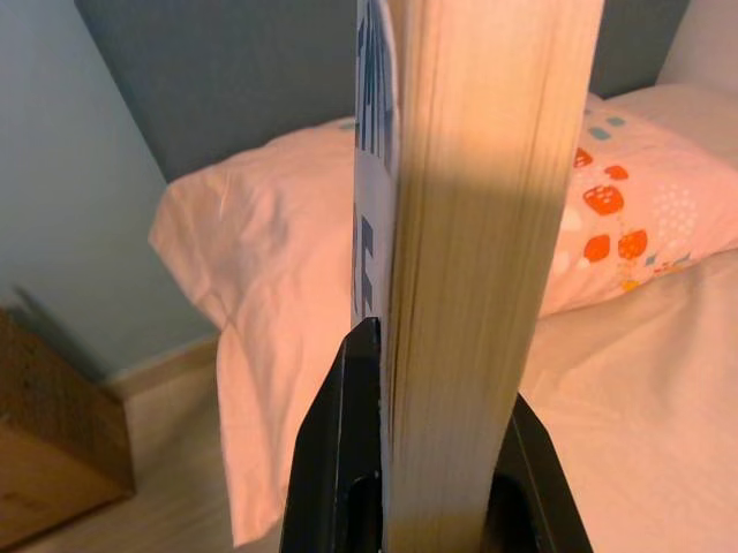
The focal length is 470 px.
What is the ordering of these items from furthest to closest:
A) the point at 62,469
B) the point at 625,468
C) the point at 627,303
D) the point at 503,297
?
1. the point at 62,469
2. the point at 627,303
3. the point at 625,468
4. the point at 503,297

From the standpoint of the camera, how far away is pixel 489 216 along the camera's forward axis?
2.20 inches

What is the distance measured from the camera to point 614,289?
49.1 cm

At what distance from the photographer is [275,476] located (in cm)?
38.3

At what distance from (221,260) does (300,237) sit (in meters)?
0.113

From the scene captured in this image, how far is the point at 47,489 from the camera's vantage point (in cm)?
75.6

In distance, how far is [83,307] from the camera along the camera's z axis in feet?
2.626

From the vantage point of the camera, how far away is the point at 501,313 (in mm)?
59

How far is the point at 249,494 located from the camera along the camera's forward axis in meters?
0.396

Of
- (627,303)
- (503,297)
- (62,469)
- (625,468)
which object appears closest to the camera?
(503,297)

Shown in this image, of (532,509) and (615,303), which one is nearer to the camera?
(532,509)

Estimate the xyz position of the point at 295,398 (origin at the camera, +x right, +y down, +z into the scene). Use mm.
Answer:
(-61, 103, 386)

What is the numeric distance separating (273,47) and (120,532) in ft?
2.701

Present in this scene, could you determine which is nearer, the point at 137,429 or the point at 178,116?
the point at 178,116

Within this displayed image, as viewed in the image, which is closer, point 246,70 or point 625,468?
point 625,468

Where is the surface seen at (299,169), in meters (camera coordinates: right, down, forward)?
(-0.076, -0.110, 0.508)

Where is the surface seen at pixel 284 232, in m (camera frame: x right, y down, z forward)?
(-0.083, -0.038, 0.456)

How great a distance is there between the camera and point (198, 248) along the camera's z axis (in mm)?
553

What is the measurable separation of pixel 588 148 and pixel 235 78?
400 mm

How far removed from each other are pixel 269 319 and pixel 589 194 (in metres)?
0.335

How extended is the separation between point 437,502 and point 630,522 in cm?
40.9

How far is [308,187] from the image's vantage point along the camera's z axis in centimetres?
48.5

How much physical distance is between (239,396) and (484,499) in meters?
0.407
